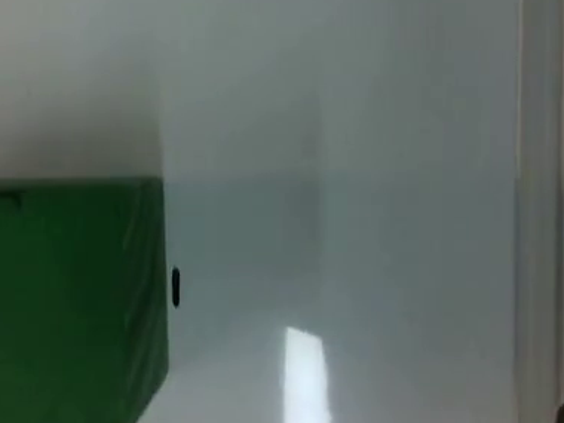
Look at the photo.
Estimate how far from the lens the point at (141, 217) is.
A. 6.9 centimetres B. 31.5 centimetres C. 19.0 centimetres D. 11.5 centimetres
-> C
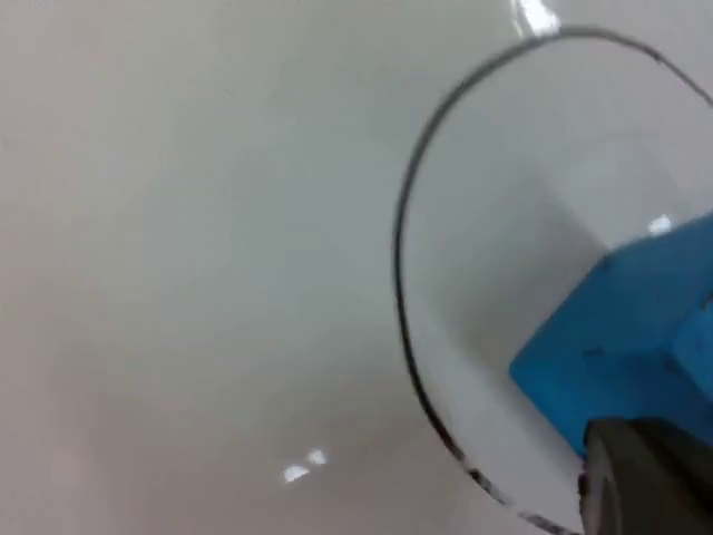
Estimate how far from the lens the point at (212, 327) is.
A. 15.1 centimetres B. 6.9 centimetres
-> A
